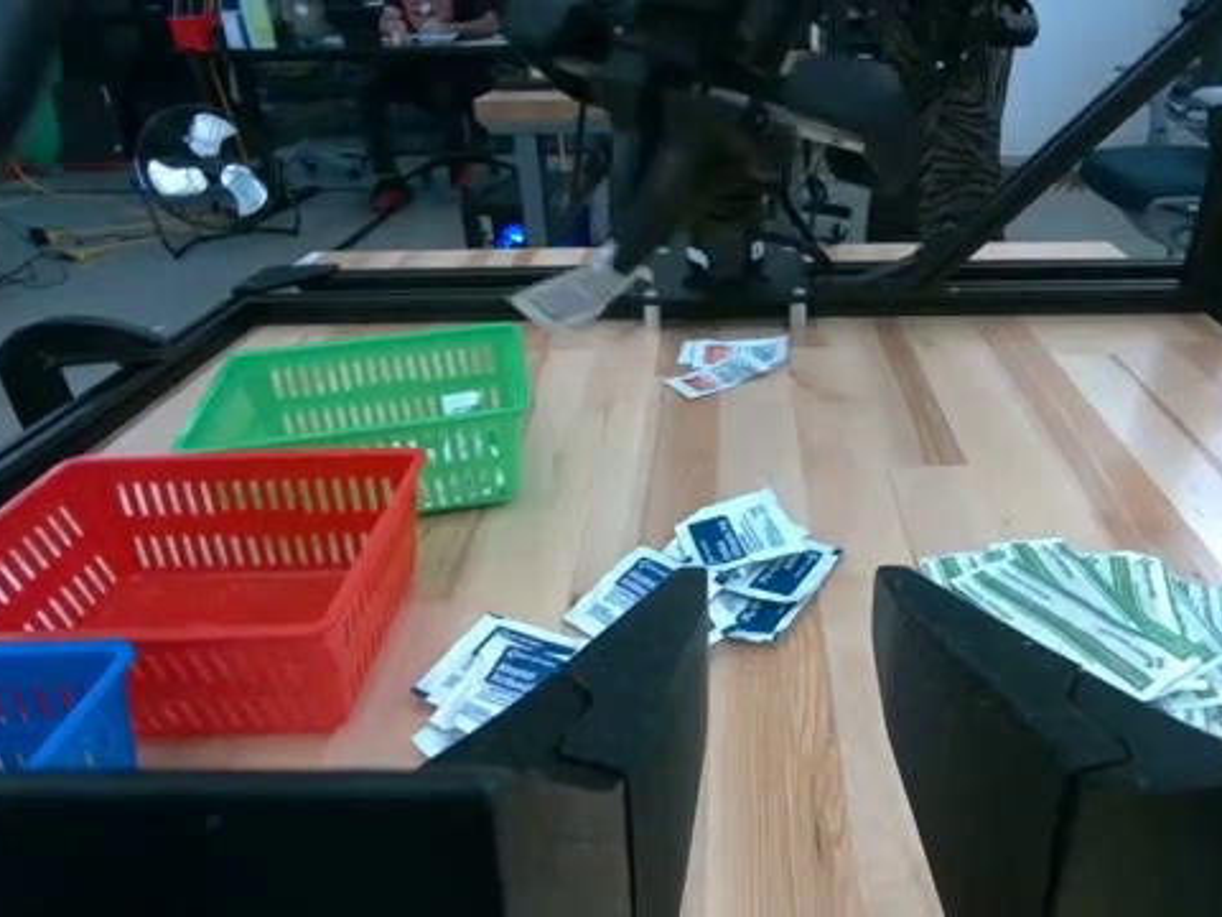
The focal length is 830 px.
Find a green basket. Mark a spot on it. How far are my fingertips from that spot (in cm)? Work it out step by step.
Where the fingertips would meet: pixel (797, 611), depth ≈ 11.0 cm
Green basket: pixel (423, 390), depth ≈ 46.9 cm
Ahead = object depth - fingertip depth = 46.9 - 11.0 = 35.9 cm
Right of the fingertips ≈ -17.9 cm
Down from the fingertips ≈ -6.2 cm
Straight-line distance = √(ahead² + right² + down²) = √(35.9² + (-17.9)² + (-6.2)²) = 40.6 cm
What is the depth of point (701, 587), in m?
0.100
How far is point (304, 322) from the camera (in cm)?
62.9
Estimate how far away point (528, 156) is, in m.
1.758
